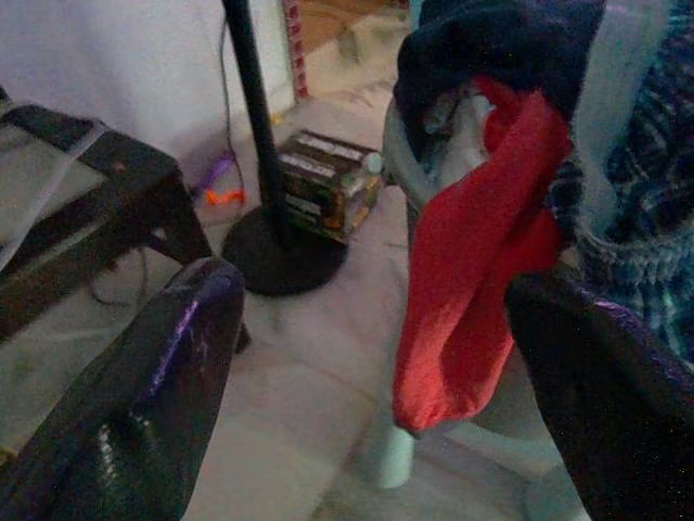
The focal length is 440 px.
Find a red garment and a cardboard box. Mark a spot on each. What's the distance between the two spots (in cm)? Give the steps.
Red garment: at (485, 232), depth ≈ 22.4 cm
Cardboard box: at (331, 174), depth ≈ 94.2 cm
Offset in the image plane ≈ 20.2 cm
Depth offset = 94.2 − 22.4 = 71.8 cm
Distance = √(offset in the image plane² + depth offset²) = √(20.2² + 71.8²) = 74.6 cm
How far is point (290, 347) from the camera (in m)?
0.842
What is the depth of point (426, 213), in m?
0.246
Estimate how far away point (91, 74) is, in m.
0.870
